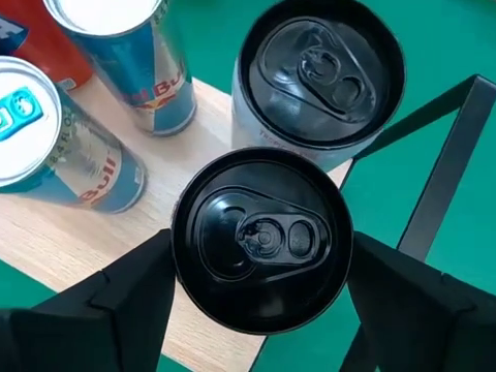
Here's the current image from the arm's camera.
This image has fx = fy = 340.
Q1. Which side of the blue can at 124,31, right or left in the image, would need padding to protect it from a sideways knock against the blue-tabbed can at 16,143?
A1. left

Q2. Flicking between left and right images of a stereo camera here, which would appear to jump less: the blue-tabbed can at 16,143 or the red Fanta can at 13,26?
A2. the red Fanta can

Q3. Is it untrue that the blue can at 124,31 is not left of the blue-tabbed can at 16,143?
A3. no

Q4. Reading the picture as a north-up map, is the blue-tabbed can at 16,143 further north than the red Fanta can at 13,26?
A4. no

